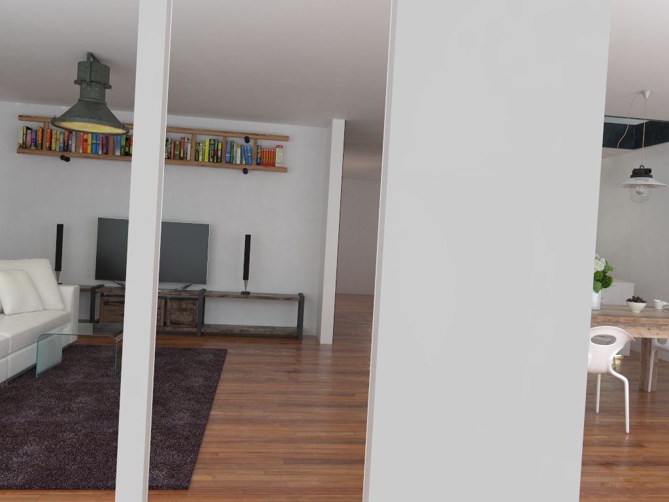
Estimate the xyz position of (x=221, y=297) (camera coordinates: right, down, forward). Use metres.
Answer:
(-1.27, 0.52, 6.53)

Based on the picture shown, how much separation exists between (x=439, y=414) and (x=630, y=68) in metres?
3.28

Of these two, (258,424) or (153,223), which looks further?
(258,424)

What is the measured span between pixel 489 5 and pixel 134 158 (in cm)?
134

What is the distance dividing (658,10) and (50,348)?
472cm

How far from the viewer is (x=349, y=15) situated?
11.3ft

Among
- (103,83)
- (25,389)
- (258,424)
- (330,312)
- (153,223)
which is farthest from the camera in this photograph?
(330,312)

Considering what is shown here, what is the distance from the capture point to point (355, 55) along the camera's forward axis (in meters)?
4.17

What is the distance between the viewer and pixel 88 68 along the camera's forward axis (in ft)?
14.6

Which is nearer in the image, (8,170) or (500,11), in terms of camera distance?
(500,11)

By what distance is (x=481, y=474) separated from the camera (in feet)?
6.86

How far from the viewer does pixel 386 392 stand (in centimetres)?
204

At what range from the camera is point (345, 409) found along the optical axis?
13.2 feet

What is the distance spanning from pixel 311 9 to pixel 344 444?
2.53 m

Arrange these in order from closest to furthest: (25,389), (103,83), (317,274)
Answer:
(25,389) < (103,83) < (317,274)

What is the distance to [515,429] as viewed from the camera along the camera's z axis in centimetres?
210

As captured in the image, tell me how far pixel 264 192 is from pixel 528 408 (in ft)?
17.0

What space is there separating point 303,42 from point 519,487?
3.08 metres

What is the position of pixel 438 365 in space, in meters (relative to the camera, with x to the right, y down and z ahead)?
(0.37, 0.41, 2.06)

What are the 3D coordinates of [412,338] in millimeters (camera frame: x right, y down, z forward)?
(275, 310, 2042)

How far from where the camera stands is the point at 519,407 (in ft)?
6.89

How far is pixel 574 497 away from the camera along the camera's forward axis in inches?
84.1
